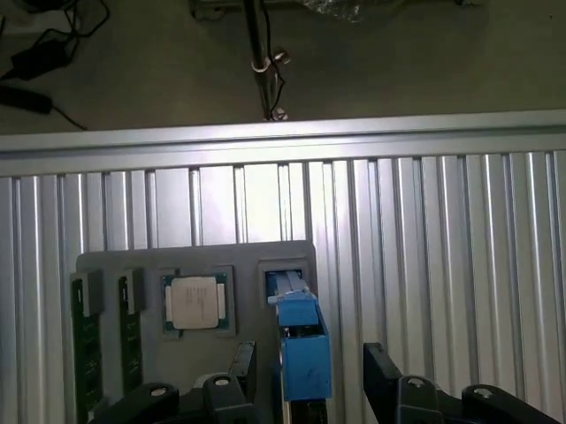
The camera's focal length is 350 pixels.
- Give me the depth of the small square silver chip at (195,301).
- I'd estimate 28.0 cm.
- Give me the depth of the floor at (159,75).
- I'd estimate 115.1 cm.
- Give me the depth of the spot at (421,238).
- I'd estimate 30.8 cm.
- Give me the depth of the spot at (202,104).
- I'd estimate 114.5 cm.
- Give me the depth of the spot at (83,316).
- I'd estimate 27.5 cm.
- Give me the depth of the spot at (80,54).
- I'd estimate 115.5 cm.
